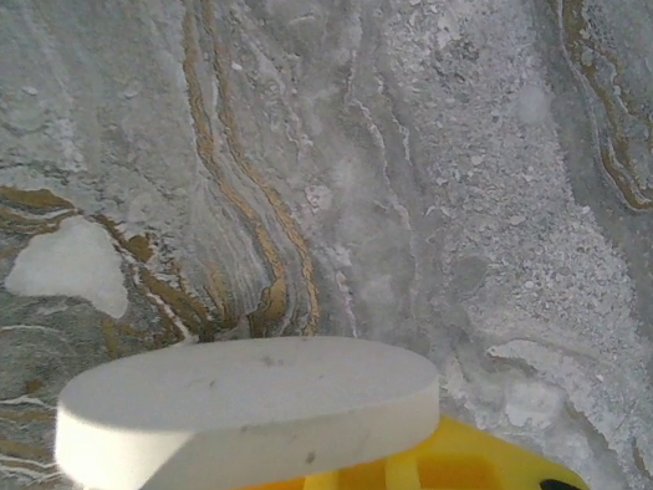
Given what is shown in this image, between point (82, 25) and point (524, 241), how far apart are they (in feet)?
0.406

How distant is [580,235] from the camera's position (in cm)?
15.2

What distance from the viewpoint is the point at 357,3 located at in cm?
11.8

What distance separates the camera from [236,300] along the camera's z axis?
11.1 cm

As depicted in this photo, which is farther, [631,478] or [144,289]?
[631,478]

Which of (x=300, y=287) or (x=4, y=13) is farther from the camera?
(x=300, y=287)

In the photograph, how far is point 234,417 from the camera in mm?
63

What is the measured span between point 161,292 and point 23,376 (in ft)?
0.096

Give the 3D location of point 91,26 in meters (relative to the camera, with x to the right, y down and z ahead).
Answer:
(-0.046, -0.043, 0.097)

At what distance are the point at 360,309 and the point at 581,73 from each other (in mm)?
103

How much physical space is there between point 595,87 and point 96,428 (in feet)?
0.535

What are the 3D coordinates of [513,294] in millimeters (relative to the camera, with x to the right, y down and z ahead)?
(56, 15, 143)

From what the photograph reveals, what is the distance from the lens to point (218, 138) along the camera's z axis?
107 millimetres

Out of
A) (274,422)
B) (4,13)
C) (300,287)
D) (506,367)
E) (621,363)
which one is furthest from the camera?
(621,363)

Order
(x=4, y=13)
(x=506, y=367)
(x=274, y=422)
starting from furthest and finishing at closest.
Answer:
(x=506, y=367), (x=4, y=13), (x=274, y=422)

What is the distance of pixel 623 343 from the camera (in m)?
0.164

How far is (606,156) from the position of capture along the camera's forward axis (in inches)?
6.08

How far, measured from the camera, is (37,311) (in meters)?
0.097

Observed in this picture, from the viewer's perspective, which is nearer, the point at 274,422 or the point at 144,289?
the point at 274,422

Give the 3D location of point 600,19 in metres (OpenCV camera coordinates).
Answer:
(0.088, -0.072, 0.149)

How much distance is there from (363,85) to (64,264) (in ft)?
0.255

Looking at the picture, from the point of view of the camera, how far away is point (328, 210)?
0.389 ft

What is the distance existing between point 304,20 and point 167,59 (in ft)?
0.107
